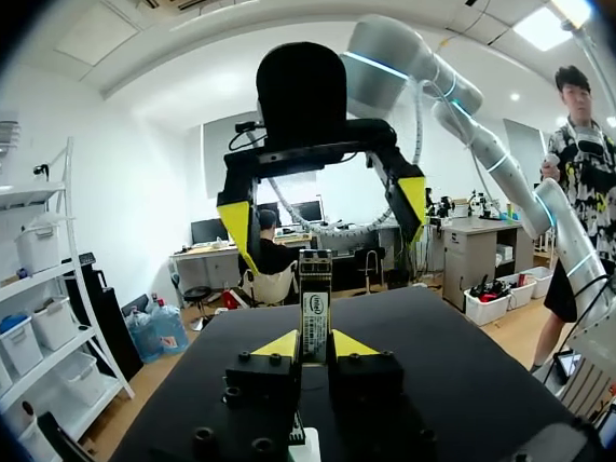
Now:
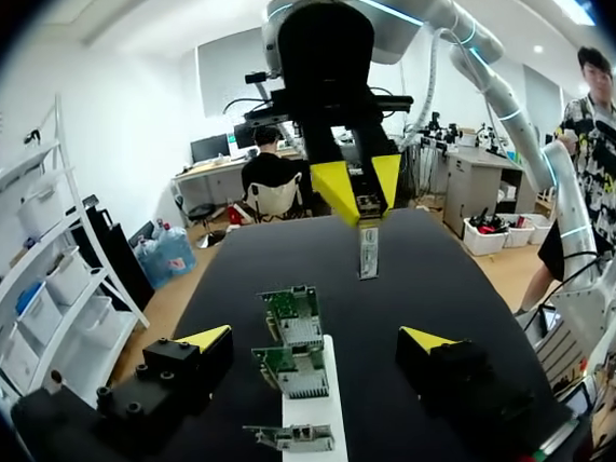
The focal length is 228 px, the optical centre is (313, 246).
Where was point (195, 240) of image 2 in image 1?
[189, 321]
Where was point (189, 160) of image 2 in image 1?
[188, 240]
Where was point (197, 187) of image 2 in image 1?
[195, 268]
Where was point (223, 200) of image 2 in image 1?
[220, 285]
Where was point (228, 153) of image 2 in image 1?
[226, 238]
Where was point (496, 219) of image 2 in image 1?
[497, 284]
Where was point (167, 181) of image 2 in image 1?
[165, 258]
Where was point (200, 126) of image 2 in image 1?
[201, 207]
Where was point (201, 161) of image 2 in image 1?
[200, 243]
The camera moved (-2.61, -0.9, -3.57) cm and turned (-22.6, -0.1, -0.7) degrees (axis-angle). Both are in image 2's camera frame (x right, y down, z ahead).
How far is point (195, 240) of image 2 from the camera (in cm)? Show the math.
In image 1: (189, 321)
Lens distortion: too large to triangulate
Depth by eye ~ 241.7 cm
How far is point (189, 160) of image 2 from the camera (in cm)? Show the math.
In image 1: (188, 240)
Lens distortion: too large to triangulate
Depth by eye ~ 270.5 cm
